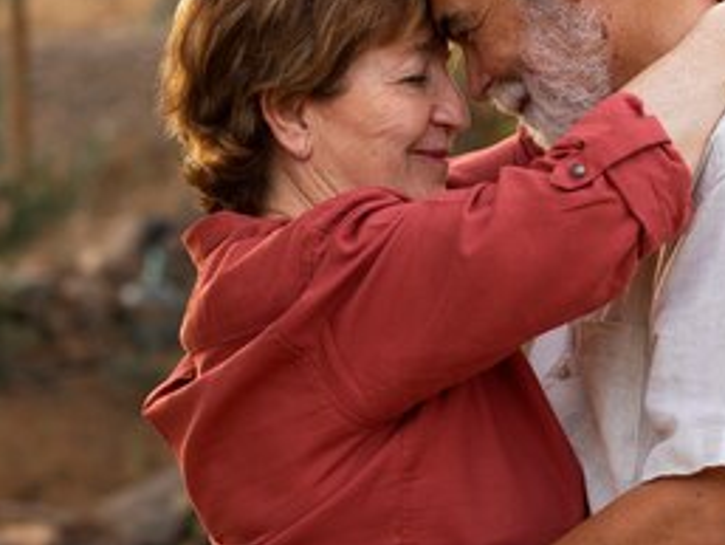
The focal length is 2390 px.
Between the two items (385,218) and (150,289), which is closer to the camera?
(385,218)

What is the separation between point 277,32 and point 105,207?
1202cm

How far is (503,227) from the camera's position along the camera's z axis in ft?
7.28

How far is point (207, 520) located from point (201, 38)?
1.68 feet

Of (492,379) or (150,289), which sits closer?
(492,379)

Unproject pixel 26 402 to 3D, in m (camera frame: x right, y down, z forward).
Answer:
(-1.47, 0.57, 10.45)

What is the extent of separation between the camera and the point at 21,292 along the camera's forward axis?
11210 mm

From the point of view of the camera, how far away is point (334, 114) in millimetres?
2469

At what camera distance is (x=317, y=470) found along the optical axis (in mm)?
2393

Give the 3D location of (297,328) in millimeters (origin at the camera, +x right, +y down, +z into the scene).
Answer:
(-63, 55, 2330)

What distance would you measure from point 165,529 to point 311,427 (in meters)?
6.17

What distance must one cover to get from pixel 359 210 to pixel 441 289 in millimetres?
147

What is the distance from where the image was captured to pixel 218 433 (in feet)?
7.99

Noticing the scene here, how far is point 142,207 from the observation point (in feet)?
46.3

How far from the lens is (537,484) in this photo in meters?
2.47

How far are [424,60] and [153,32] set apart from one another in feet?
50.6

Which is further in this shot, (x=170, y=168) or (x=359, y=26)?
(x=170, y=168)

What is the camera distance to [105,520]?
8582mm

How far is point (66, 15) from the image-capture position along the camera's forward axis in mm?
18709

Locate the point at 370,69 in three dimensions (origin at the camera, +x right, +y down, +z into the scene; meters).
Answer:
(0.01, -0.21, 2.47)

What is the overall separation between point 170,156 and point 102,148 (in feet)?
4.61

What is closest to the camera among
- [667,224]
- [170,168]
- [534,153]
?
[667,224]

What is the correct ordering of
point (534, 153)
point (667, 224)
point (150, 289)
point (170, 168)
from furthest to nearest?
point (170, 168) > point (150, 289) > point (534, 153) > point (667, 224)
